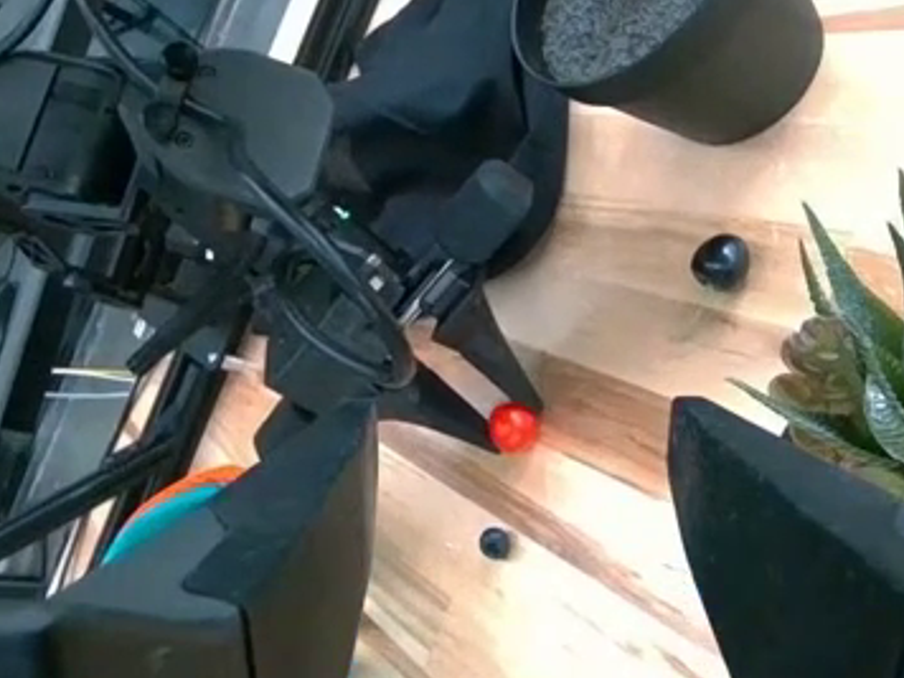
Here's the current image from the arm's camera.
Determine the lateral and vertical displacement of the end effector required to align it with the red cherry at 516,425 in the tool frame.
Right: 1.9 centimetres, down: 15.1 centimetres.
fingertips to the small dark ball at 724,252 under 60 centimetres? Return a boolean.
True
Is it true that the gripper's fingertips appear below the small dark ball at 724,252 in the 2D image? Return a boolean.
True.
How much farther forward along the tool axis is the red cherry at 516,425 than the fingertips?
Approx. 26.5 centimetres.
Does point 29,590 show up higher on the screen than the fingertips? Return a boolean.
False.
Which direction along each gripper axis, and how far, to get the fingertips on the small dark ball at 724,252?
Right: 10.4 centimetres, down: 5.2 centimetres, forward: 24.0 centimetres.
